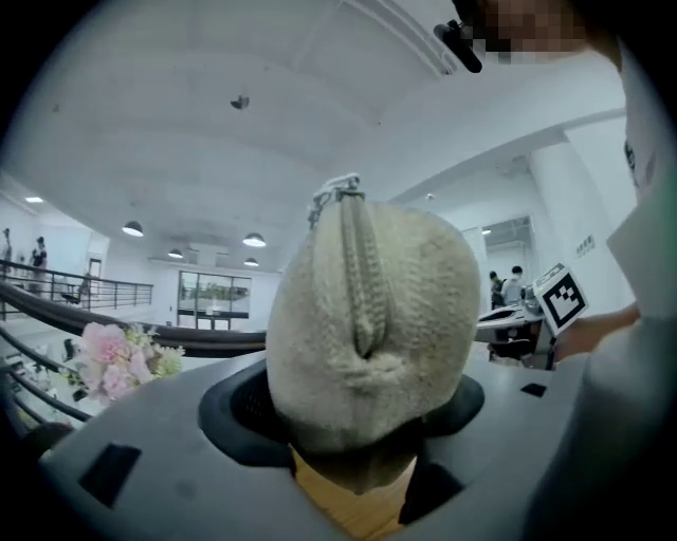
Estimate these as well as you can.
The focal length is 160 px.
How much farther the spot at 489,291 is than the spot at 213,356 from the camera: 1.74 m.
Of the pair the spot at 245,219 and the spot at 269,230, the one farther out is the spot at 269,230.
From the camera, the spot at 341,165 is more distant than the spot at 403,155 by 1.08 m.
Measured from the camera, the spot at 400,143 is 1.49 m away.
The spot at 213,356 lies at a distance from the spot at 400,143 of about 2.28 m.
